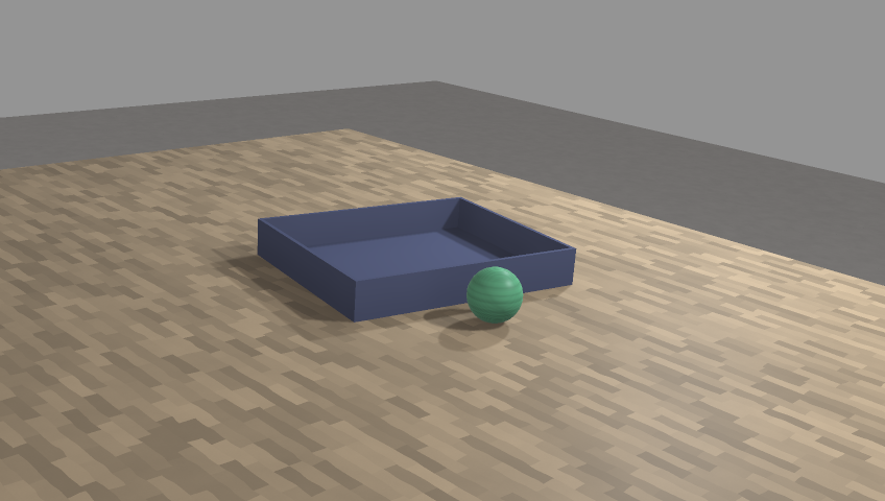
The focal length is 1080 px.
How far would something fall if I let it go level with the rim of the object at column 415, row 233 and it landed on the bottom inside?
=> 29 mm.
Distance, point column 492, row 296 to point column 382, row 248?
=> 195 mm.
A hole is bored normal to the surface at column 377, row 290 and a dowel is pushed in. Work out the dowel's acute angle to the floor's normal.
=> 90 deg.
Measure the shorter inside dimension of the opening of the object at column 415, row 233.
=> 165 mm.
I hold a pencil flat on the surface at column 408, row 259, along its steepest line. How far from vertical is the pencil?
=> 90 deg.
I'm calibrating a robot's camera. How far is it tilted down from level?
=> 18 deg.
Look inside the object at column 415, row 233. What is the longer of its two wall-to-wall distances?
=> 205 mm.
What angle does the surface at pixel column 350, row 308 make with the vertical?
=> 0 deg.
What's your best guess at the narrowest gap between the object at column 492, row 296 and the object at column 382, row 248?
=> 19 mm.
